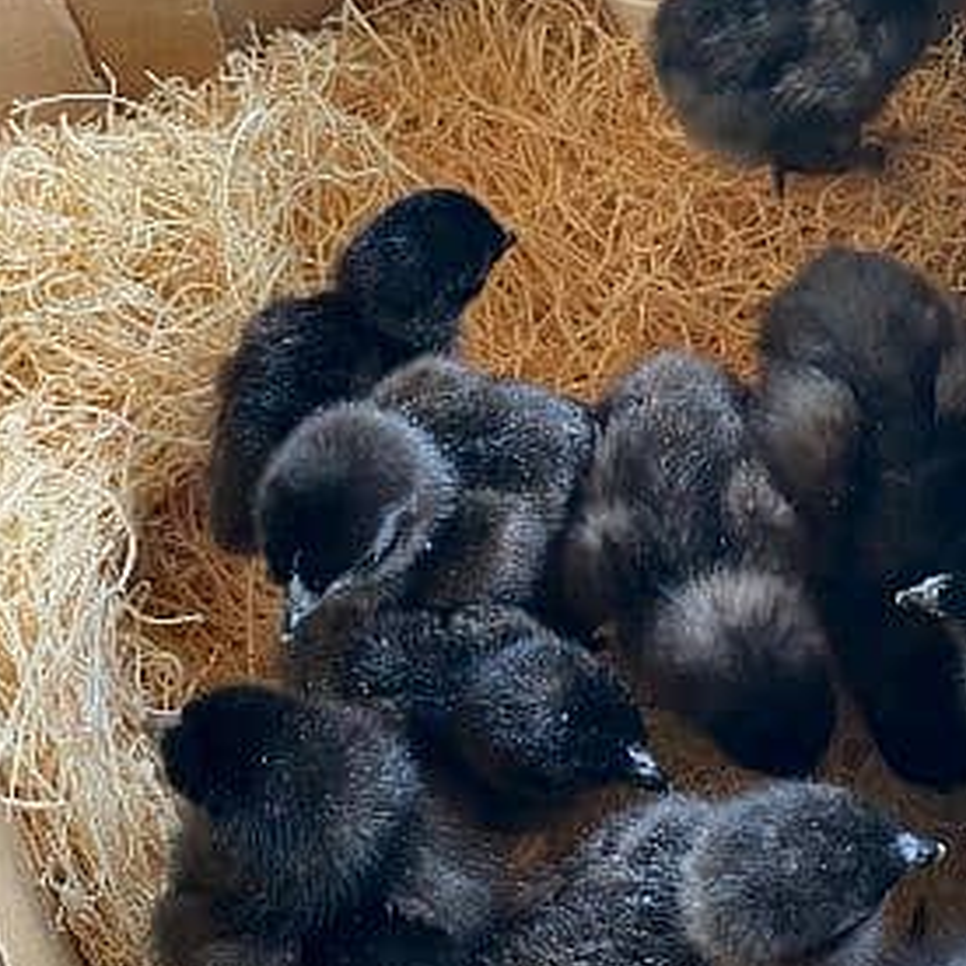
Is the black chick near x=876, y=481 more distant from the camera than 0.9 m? no
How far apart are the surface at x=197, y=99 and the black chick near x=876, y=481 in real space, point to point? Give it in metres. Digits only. 0.195
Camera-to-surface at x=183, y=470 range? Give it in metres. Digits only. 0.685
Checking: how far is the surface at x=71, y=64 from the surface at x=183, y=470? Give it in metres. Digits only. 0.108
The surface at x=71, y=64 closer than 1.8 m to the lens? yes
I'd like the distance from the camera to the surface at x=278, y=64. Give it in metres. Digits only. 0.743
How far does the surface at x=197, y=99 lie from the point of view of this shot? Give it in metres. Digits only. 0.730
